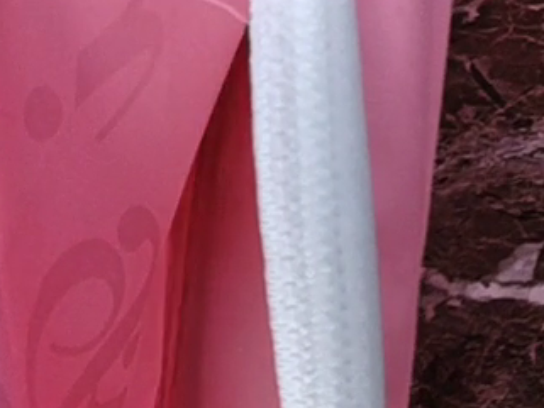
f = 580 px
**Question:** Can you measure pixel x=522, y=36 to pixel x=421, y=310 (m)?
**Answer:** 0.078 metres

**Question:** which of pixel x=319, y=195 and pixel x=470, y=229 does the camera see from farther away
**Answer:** Pixel x=470, y=229

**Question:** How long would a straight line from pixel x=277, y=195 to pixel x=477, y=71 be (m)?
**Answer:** 0.110 metres

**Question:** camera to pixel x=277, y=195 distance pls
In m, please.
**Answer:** 0.058 metres

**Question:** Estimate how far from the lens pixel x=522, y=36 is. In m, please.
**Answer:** 0.139 metres

